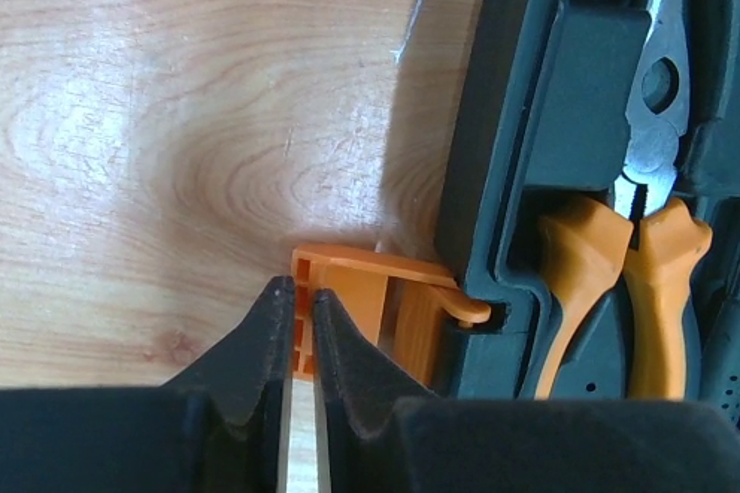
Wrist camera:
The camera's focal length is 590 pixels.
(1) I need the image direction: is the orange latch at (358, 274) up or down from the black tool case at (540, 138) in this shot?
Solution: down
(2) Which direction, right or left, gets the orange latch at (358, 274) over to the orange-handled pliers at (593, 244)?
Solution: right
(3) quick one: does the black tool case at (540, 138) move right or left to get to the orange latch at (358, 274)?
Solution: left
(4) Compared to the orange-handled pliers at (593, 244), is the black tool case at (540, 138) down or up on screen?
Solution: up
